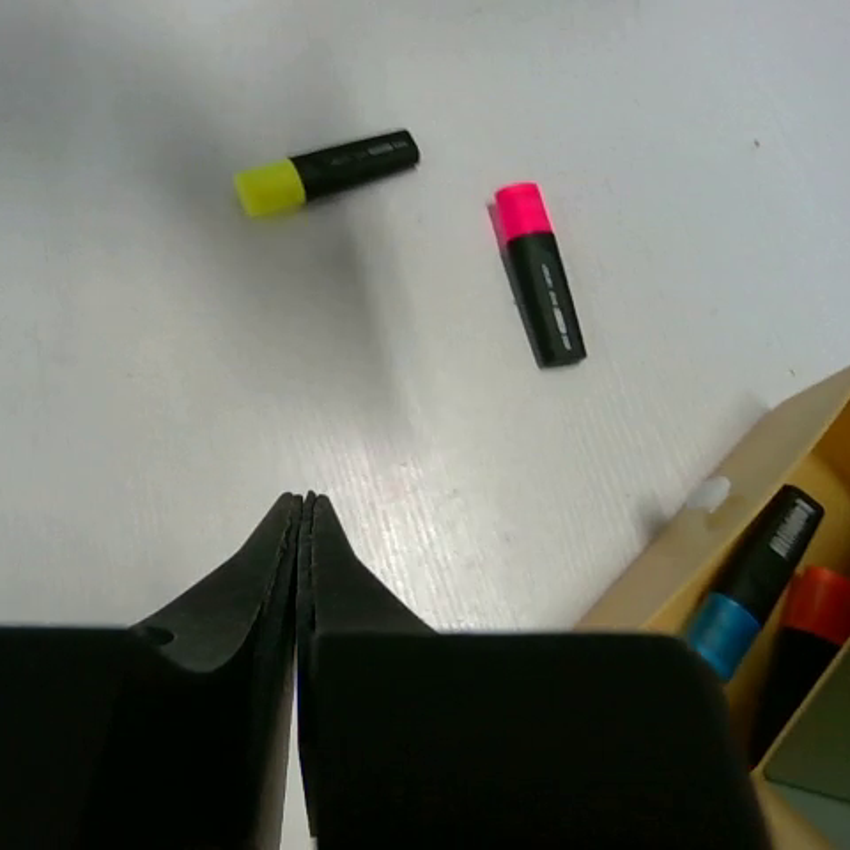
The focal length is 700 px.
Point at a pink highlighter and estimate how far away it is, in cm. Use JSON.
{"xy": [532, 255], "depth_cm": 36.9}
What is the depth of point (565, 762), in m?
0.030
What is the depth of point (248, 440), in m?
0.342
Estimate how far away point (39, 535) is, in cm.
32.0
